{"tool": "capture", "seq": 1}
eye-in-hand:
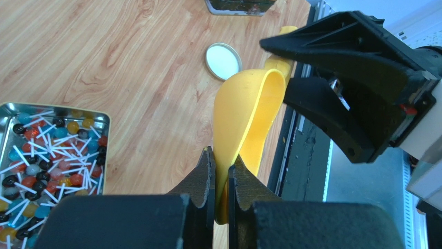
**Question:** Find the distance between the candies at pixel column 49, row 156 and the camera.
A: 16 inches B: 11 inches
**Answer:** B

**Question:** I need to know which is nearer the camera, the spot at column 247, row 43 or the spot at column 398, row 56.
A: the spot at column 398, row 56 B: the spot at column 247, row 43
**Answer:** A

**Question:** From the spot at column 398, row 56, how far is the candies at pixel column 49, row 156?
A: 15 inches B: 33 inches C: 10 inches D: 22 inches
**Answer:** A

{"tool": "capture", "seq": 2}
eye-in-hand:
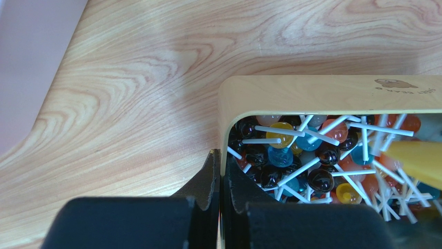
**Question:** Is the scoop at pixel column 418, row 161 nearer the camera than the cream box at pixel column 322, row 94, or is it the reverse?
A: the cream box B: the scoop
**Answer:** A

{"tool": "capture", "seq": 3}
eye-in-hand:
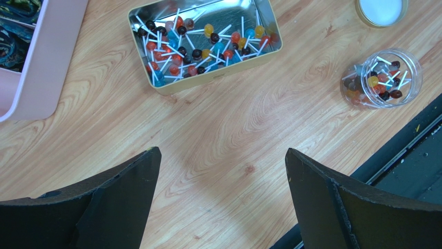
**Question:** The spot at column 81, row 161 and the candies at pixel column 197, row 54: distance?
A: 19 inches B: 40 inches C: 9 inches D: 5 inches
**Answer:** C

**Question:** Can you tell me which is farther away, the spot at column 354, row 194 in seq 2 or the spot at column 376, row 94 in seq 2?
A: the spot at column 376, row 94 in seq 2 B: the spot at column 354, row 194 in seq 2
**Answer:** B

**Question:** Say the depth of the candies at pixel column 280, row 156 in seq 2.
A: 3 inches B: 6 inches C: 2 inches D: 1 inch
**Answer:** B

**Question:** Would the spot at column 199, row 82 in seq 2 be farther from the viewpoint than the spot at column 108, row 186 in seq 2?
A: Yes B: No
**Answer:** B

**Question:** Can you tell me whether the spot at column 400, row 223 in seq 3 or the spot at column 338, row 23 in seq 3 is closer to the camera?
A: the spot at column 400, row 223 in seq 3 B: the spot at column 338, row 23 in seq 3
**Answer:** A

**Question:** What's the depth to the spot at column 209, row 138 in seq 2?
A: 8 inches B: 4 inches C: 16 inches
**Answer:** A

